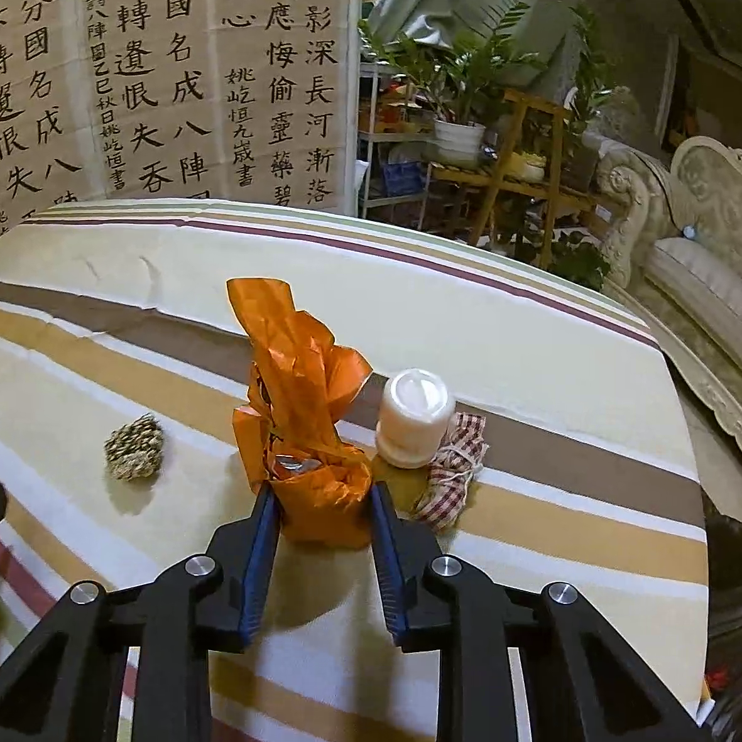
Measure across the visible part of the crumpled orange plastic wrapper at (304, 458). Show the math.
Real size ~ 7.4 cm
Edge pixels: (298, 310), (308, 543)
Size in pixels = sqrt((308 - 298)**2 + (543 - 310)**2) = 233 px
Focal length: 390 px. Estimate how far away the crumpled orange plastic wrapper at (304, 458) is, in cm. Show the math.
Distance = focal length * real size / size in pixels = 390 * 7.4 / 233 = 12.4 cm
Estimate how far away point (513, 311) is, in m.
0.226
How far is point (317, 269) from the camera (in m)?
0.251
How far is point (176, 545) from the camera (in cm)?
12.9
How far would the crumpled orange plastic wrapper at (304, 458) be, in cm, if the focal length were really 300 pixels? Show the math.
Distance = focal length * real size / size in pixels = 300 * 7.4 / 233 = 9.5 cm
